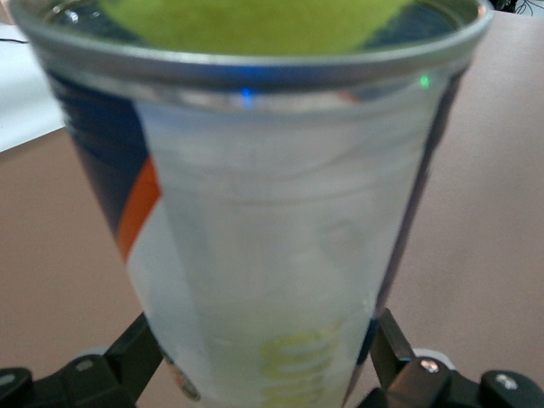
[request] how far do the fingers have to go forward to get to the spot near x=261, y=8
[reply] Something like 4.6 centimeters.
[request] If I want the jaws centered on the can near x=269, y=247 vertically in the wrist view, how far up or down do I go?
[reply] Nudge it 5.2 centimeters up.
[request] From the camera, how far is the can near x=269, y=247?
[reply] The depth is 10.5 centimeters.
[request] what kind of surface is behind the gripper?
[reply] It's a plain brownish, flat surface like a tabletop.
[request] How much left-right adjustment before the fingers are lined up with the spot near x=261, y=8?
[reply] Maybe 0.6 centimeters left.
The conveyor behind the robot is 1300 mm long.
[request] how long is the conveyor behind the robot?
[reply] 1300 mm
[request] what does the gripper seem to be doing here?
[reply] Gripping a can-like container
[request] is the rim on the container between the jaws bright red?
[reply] No, the rim is silver.
